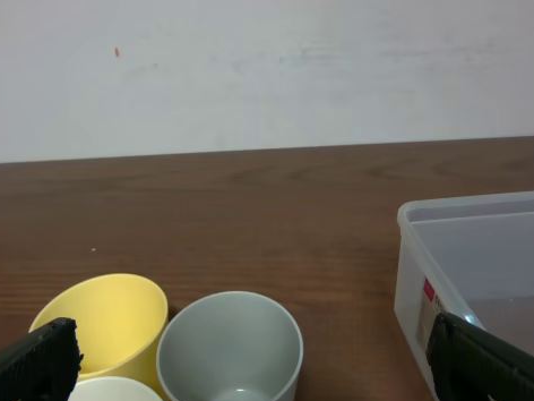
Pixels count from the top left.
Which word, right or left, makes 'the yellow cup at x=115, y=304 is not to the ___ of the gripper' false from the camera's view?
left
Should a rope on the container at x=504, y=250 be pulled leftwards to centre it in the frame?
yes
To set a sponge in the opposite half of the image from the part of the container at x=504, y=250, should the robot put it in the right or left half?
left
